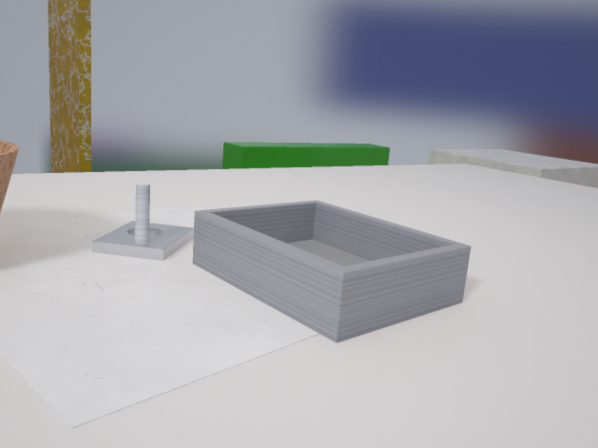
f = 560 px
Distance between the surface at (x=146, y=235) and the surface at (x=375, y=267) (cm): 19.9
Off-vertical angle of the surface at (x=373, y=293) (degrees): 0
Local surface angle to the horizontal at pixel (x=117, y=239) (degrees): 1
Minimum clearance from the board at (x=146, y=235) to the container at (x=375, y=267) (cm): 2.2
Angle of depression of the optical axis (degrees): 14
